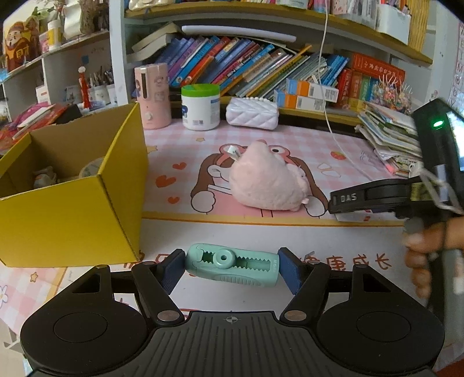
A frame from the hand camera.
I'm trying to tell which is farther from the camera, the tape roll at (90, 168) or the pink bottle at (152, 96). The pink bottle
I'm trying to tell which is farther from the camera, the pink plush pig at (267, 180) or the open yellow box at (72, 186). The pink plush pig
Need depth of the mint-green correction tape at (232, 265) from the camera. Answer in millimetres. ~136 millimetres
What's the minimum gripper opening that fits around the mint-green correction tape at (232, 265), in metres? ~0.023 metres
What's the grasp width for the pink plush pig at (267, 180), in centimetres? ~7.2 centimetres
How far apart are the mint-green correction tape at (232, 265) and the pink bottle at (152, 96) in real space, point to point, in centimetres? ~45.3 centimetres
